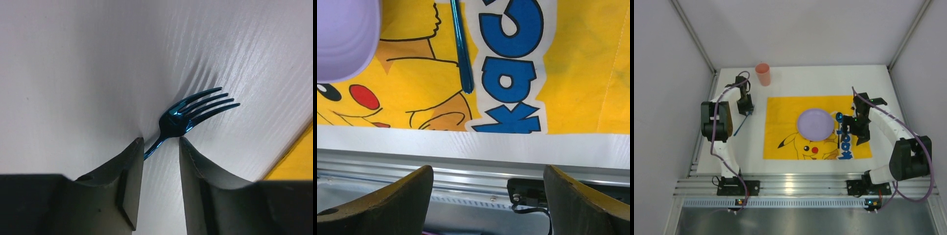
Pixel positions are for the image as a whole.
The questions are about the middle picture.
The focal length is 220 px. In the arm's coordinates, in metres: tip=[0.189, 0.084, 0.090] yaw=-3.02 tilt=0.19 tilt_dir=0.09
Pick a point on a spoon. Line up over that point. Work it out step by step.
Spoon: pixel (460, 51)
Spot straight below the gripper: (504, 95)
Offset right in the image ~ -0.035 m
Offset up in the image ~ 0.041 m
Image right, in the arm's axes = (cos(yaw), sin(yaw)) = (cos(-3.02), sin(-3.02)) = (-0.993, -0.121)
Image up, in the arm's axes = (-sin(yaw), cos(yaw)) = (0.121, -0.993)
Move = offset right * image right + offset up * image up = -0.035 * (-0.993, -0.121) + 0.041 * (0.121, -0.993) = (0.040, -0.036) m
Target = tip + move = (0.189, 0.084) + (0.040, -0.036) = (0.229, 0.048) m
Distance to move = sqrt(0.040**2 + (-0.036)**2) = 0.054 m
Lined up before the move (within 0.02 m)? 0.054 >= 0.02, so no
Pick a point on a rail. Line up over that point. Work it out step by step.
Rail: pixel (482, 170)
Spot straight below the gripper: (504, 95)
Offset right in the image ~ -0.025 m
Offset up in the image ~ -0.148 m
Image right, in the arm's axes = (cos(yaw), sin(yaw)) = (cos(-3.02), sin(-3.02)) = (-0.993, -0.121)
Image up, in the arm's axes = (-sin(yaw), cos(yaw)) = (0.121, -0.993)
Move = offset right * image right + offset up * image up = -0.025 * (-0.993, -0.121) + (-0.148) * (0.121, -0.993) = (0.007, 0.150) m
Target = tip + move = (0.189, 0.084) + (0.007, 0.150) = (0.196, 0.234) m
Distance to move = sqrt(0.007**2 + 0.150**2) = 0.150 m
Lined up before the move (within 0.02 m)? 0.150 >= 0.02, so no
